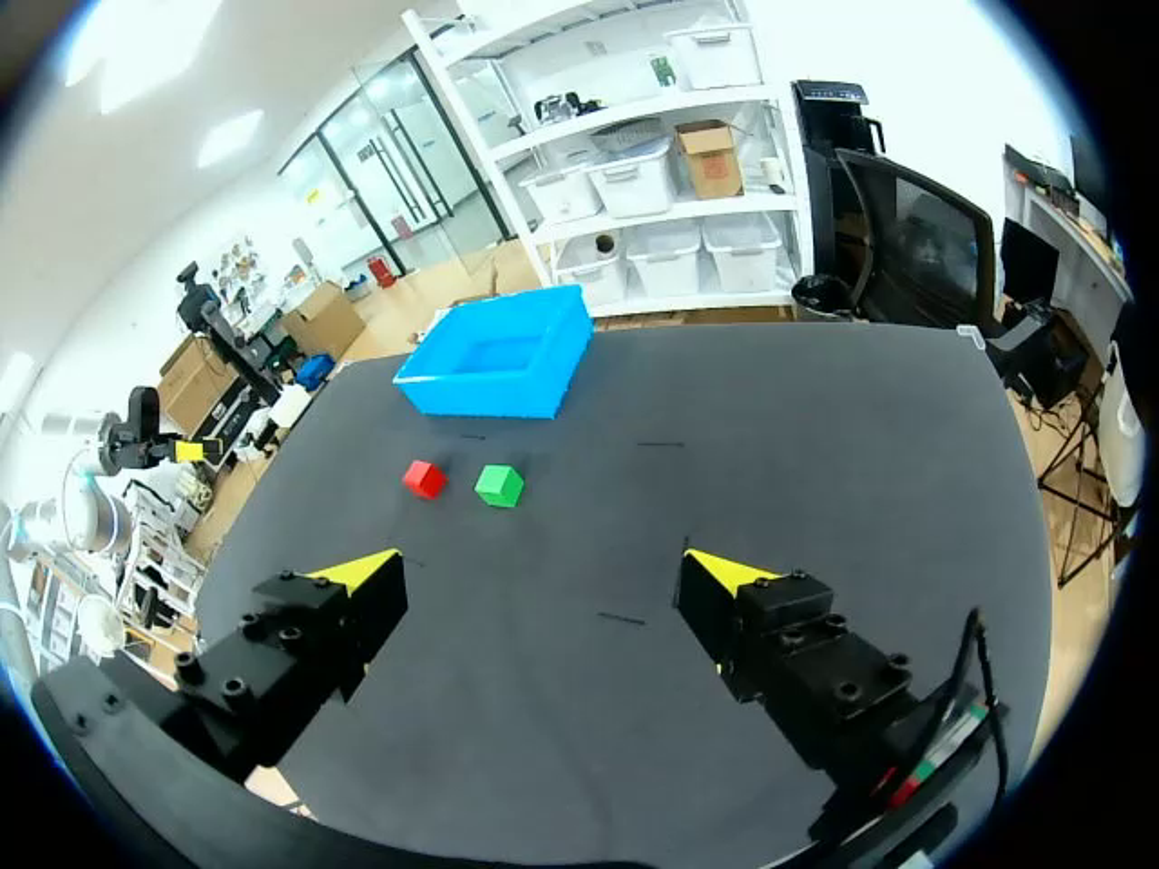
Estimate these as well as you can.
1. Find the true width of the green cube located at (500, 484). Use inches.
1.6 inches
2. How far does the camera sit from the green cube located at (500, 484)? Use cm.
34.5 centimeters
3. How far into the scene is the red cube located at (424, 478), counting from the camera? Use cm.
39.4 centimeters
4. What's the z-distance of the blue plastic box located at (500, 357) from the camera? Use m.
0.542 meters
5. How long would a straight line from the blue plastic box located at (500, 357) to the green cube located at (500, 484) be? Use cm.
25.0 centimeters
